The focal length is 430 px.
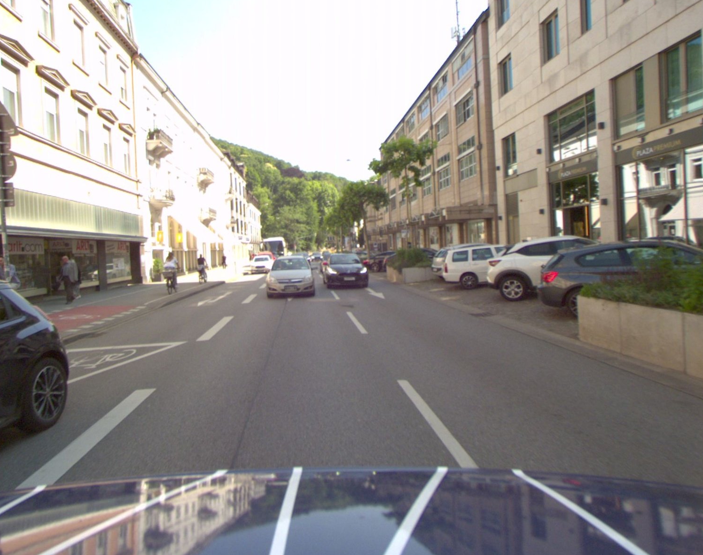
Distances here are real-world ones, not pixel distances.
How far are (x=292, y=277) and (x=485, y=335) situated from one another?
7.41 metres

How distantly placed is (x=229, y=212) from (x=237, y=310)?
158ft

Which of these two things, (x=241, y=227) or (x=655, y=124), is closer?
(x=655, y=124)

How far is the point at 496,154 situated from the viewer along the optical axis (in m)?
29.9

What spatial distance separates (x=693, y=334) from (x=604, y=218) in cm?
1683

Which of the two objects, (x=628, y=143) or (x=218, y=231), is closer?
(x=628, y=143)

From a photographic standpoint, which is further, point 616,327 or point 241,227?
point 241,227

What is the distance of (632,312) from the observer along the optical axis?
20.8 ft

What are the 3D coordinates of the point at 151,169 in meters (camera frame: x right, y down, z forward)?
(-13.92, -7.44, 27.74)

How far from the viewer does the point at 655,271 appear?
21.6ft

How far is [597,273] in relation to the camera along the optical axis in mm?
8834

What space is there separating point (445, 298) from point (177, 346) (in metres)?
9.37

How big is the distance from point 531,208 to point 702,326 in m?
22.1

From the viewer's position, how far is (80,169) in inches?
717

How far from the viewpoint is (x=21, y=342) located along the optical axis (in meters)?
3.63

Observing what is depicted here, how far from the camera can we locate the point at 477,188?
32.6 meters

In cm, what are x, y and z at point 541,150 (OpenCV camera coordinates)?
(1010, -691, 2438)

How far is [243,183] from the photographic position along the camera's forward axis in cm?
7356

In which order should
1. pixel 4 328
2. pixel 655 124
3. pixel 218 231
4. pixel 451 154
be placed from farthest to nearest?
pixel 218 231
pixel 451 154
pixel 655 124
pixel 4 328

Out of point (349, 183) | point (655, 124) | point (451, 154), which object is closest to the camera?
point (655, 124)

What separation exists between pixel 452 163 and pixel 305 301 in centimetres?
2721

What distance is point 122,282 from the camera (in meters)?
22.5

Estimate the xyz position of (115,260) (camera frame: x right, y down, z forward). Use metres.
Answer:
(-12.64, -0.91, 21.42)
